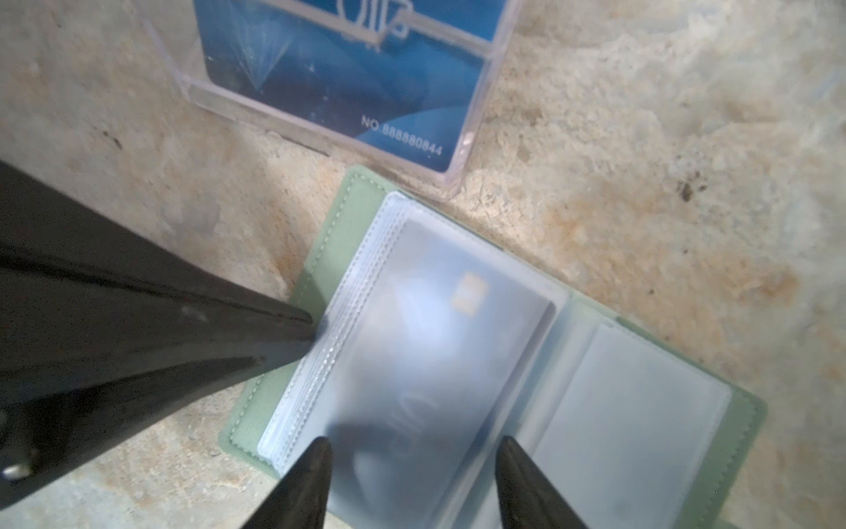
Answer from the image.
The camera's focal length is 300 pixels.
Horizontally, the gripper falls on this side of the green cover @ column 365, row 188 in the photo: right
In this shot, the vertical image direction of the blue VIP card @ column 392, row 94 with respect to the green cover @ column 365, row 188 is up.
